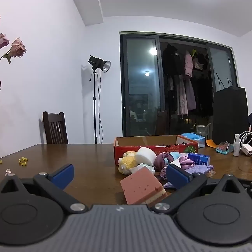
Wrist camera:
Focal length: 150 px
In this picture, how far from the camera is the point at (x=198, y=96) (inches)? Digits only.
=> 129.6
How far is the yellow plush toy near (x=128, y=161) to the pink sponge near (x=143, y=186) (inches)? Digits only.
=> 6.2
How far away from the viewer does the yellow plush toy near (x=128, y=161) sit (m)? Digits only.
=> 0.414
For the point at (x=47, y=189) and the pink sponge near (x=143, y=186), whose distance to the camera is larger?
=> pink sponge near (x=143, y=186)
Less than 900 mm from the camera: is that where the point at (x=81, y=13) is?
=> No
